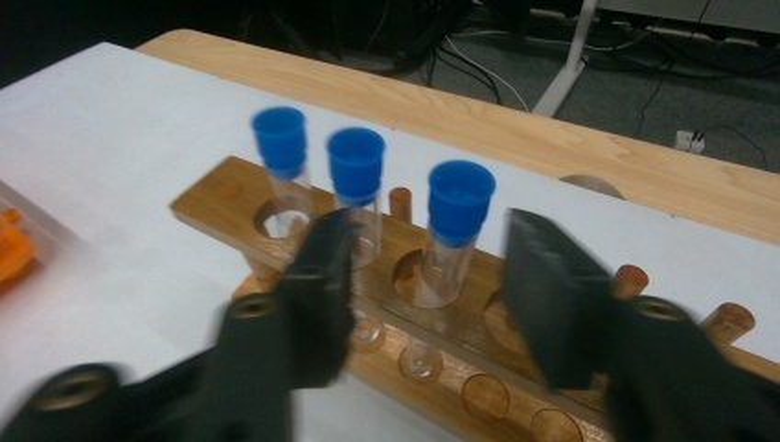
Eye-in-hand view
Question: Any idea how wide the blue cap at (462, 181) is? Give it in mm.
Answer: Approximately 14 mm.

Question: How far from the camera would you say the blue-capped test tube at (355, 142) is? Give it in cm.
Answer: Looks like 11.2 cm.

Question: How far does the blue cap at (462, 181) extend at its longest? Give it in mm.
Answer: It's about 21 mm long.

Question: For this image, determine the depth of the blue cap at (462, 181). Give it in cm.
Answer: It's about 9.9 cm away.

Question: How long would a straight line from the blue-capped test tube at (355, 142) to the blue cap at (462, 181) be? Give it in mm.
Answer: I'd say 33 mm.

